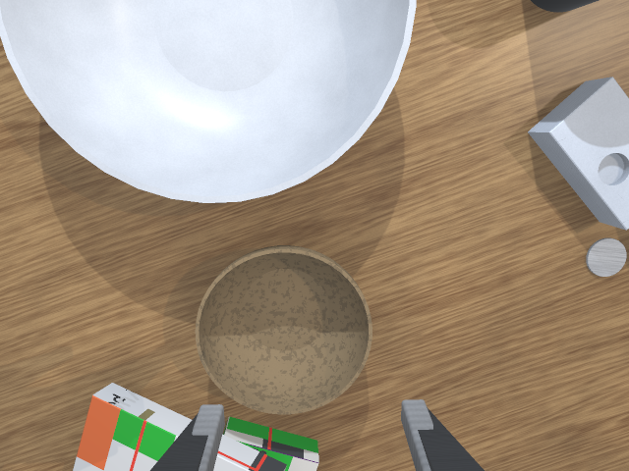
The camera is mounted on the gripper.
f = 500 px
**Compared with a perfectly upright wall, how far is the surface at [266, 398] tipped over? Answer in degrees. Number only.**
9

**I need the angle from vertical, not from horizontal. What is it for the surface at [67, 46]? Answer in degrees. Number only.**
37

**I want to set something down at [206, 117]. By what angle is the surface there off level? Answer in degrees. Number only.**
33

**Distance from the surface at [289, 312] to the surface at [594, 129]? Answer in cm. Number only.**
18.7

